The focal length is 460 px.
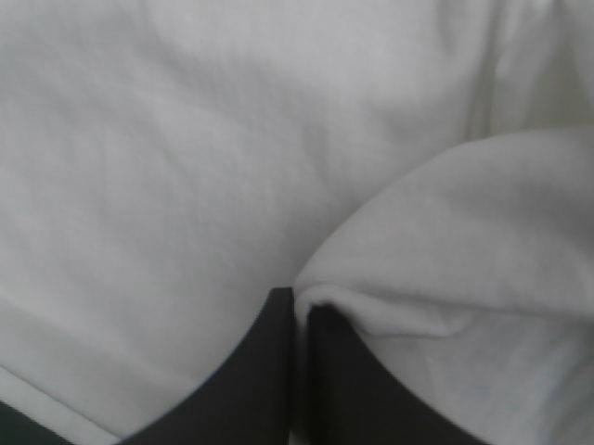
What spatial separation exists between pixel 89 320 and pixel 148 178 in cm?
6.1

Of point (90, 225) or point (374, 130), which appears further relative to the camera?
point (90, 225)

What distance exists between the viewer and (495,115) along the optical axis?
0.12 m

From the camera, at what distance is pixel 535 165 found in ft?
0.38

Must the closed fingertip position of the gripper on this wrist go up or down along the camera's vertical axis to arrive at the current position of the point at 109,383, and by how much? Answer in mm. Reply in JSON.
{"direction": "down", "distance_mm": 37}

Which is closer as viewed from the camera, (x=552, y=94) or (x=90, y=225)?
(x=552, y=94)

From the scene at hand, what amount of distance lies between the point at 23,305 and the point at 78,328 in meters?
0.03

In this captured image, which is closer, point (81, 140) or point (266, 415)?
point (266, 415)

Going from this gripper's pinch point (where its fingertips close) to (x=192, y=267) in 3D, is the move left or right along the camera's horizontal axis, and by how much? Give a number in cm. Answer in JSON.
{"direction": "left", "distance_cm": 3.7}

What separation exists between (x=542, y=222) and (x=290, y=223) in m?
0.07

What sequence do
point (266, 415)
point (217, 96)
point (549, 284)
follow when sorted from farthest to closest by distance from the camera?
point (217, 96)
point (549, 284)
point (266, 415)

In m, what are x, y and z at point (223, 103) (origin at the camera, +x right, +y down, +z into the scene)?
(-0.023, -0.031, 0.144)

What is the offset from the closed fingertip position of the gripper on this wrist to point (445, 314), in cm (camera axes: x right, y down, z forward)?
(3.9, -0.1, 0.2)

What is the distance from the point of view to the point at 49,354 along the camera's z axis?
0.18 meters

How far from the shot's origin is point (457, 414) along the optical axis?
0.13 m

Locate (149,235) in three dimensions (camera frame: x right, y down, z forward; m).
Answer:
(-0.051, 0.012, 0.161)

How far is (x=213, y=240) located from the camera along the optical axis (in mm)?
154

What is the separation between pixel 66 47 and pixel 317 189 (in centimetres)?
9.9

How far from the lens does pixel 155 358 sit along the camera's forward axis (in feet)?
0.55

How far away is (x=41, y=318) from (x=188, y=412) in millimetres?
141

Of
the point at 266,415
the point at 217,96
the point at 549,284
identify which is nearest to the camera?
the point at 266,415

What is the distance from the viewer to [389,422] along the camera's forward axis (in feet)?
0.21

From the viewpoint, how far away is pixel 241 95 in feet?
0.47

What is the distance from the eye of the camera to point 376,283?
0.387 ft

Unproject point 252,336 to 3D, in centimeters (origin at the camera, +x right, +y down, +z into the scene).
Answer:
(-0.9, 2.7, 9.2)

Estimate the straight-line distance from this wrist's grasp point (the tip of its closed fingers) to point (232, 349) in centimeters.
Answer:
4.6

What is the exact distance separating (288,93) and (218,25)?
0.099 feet
